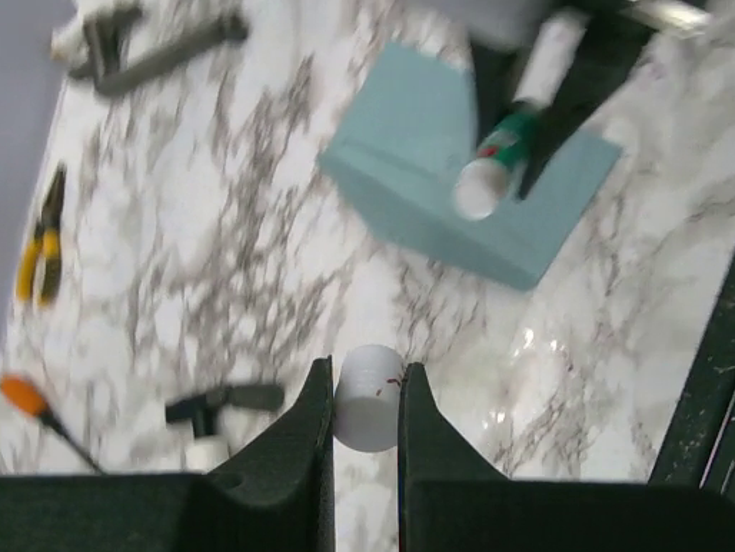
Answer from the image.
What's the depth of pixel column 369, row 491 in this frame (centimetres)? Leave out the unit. 45.9
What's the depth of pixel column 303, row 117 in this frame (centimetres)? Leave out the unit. 52.1
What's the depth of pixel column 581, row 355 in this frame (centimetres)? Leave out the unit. 39.4
